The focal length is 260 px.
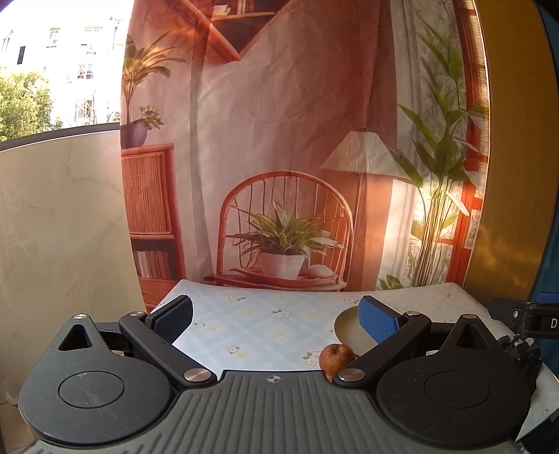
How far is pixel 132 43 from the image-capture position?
0.581 metres

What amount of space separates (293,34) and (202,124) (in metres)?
0.370

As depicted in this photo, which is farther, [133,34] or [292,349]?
[133,34]

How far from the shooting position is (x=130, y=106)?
2.174ft

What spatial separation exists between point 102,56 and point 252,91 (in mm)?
2474

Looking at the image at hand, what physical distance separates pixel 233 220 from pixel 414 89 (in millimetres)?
682

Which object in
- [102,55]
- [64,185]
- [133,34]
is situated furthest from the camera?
[102,55]

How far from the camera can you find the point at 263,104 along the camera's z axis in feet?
2.132

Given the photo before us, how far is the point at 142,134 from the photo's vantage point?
0.693 meters

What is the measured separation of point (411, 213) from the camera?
0.736 metres

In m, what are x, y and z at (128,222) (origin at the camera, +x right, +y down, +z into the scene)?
(-0.498, -0.044, 0.803)

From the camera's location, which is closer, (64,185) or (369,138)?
(369,138)

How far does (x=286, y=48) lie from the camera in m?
0.583

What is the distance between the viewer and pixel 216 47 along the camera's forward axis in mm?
590

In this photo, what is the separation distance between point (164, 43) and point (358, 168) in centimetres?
70.5

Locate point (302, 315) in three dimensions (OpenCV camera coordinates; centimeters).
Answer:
(7.1, 19.3, 61.2)

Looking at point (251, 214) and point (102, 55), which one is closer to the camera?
point (251, 214)

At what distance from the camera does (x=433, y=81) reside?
1.898ft

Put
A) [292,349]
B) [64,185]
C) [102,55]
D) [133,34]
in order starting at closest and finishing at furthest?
[292,349]
[133,34]
[64,185]
[102,55]

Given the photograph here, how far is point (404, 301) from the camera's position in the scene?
25.53 inches

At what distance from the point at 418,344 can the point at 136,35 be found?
984mm

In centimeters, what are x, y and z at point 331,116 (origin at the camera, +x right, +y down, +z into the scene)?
(16.0, -32.6, 64.8)

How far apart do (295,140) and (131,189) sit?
0.543 meters
